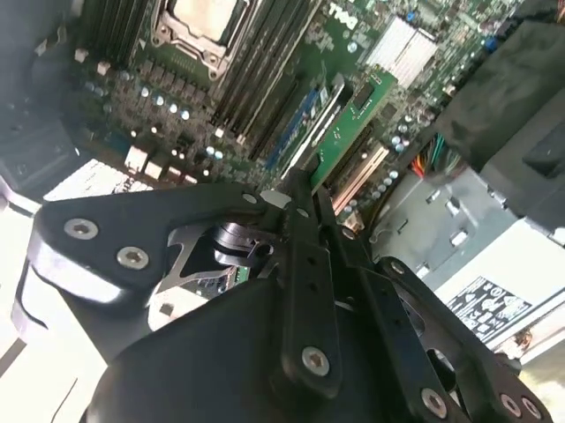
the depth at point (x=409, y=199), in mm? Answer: Roughly 329 millimetres.
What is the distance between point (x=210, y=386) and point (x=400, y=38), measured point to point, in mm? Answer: Roughly 299 millimetres in a straight line.
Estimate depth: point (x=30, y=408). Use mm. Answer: Roughly 1399 millimetres.
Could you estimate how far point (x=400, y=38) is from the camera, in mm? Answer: Roughly 281 millimetres from the viewpoint.
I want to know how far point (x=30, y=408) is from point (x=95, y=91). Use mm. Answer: Somewhere around 1646 millimetres.
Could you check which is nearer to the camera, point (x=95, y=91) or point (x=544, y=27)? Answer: Point (x=544, y=27).
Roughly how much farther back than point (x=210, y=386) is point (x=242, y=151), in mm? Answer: Roughly 292 millimetres.
